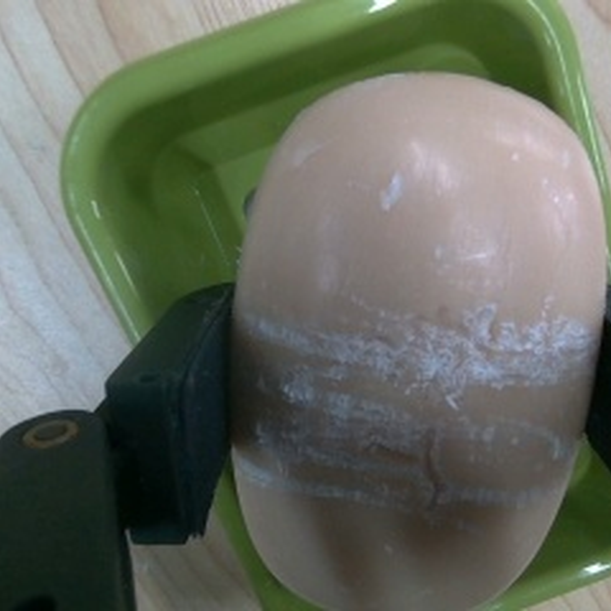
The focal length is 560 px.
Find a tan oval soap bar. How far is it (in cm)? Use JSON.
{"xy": [421, 288], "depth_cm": 7.2}
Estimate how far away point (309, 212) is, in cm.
7.5
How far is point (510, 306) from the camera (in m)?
0.074
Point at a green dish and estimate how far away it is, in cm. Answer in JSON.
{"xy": [176, 128], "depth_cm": 10.3}
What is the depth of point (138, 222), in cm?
10.3
